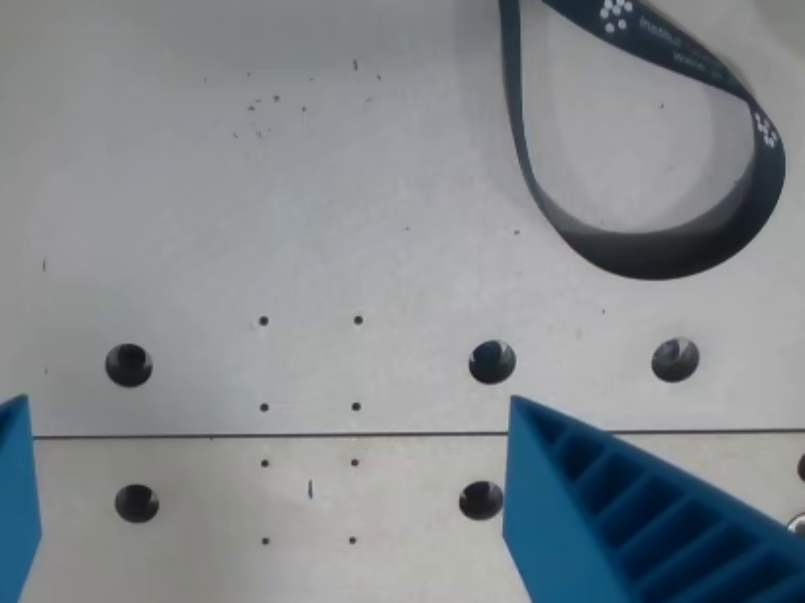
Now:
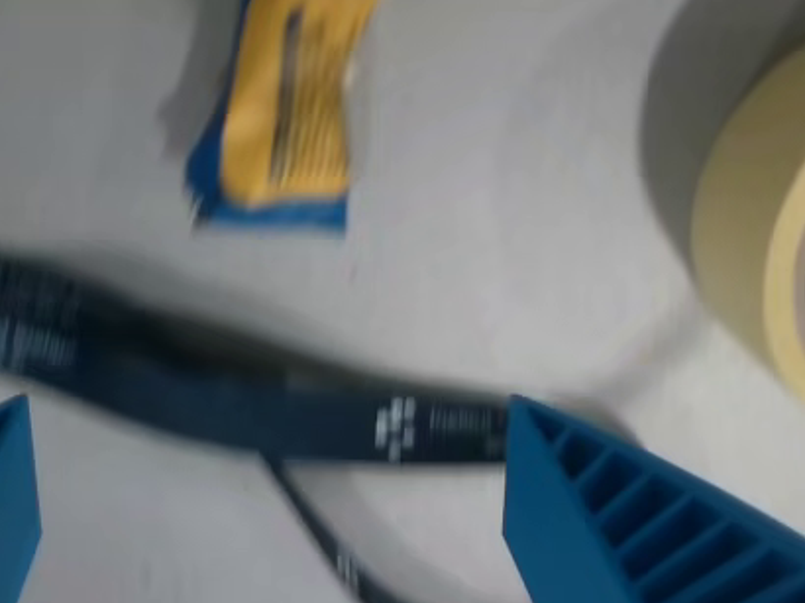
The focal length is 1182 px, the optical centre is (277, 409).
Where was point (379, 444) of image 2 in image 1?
[601, 17]
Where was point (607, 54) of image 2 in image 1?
out of view
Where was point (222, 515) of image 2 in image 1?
[439, 42]
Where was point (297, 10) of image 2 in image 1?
out of view
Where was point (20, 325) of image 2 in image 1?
out of view
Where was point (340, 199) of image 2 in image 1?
out of view
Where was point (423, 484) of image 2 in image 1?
[596, 84]
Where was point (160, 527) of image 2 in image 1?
[387, 30]
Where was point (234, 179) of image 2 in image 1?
out of view
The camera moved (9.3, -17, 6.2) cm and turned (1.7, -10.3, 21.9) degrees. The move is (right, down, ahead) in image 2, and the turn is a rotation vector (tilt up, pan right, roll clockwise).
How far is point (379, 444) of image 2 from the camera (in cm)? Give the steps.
In image 1: (601, 17)
Lens distortion: small
Corrected for the turn = (601, 17) rotated by (-1.7, 10.3, -21.9) degrees = (657, -103)
Parallax in y = -103 - 444 = -547 px
Pixels from centre = -103 - 409 = -512 px
Depth = (focal length × move down - pixels from centre × move ahead) / parallax = (1182 × (-17) - (-512) × 6.2) / (-547) = (-20094 - (-3174.4)) / (-547) = -16919.6 / (-547) = 30.9 cm
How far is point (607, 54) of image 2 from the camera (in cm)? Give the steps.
In image 1: out of view, so can't triangulate
Estimated depth ≈ 29.2 cm
